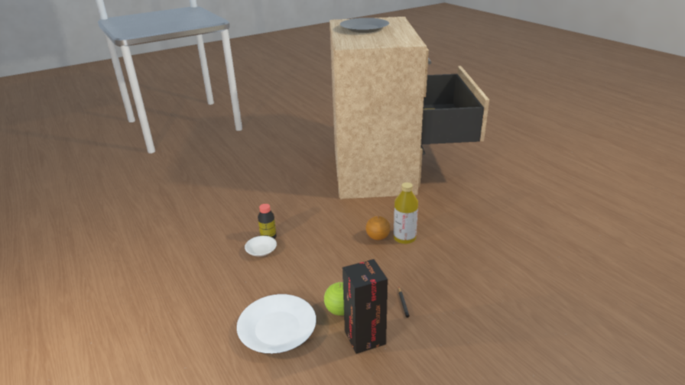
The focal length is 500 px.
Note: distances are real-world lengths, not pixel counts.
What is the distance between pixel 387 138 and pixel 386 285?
0.645 m

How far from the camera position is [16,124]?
90.96 inches

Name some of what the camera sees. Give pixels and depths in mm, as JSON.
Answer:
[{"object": "plate", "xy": [276, 323], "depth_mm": 1201}, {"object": "bottle", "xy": [267, 221], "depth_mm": 1453}, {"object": "bowl", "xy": [261, 246], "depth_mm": 1463}]

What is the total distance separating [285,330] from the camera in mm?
1181

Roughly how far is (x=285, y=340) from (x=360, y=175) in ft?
2.151

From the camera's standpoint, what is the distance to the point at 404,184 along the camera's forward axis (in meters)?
1.397

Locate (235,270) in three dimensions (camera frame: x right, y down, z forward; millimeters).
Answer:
(-296, 216, 1381)

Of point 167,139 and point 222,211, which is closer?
point 222,211

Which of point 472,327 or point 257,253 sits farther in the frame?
point 257,253

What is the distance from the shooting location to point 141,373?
1091 millimetres

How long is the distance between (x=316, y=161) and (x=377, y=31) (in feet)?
1.825

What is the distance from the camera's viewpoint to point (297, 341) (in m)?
1.136

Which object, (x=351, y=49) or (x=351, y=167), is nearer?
(x=351, y=49)

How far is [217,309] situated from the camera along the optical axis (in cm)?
125.2

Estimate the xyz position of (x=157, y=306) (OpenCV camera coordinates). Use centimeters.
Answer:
(-47.3, 29.2, 126.7)

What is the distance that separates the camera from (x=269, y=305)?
1242 millimetres

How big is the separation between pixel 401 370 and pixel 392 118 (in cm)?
77.0

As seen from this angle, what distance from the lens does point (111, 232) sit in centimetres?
155.1
